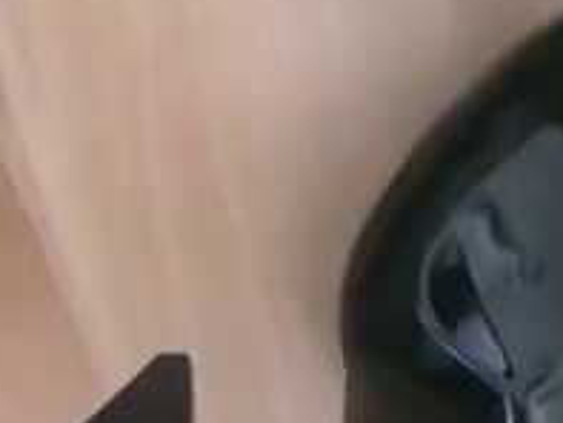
Using depth, how far is the point at (364,158) from the point at (195,150) (mm)? Roughly is fine. -> 66
how far away is the point at (364,158) from the camera in this shot
Give it in mm. Roughly is fine. -> 364
How far away does the point at (10,247) sit from the point where this was shot (mm)? Roughly is fine. -> 335
Find the distance between the point at (235,412) and the point at (4,50). Give it in mm. Roughly is fine. -> 165
In this picture, how far from the camera is the point at (195,150) (mm)? Roughly is fine. -> 347
What is the depth value of the point at (4,50) (mm)? Roughly is fine. -> 323
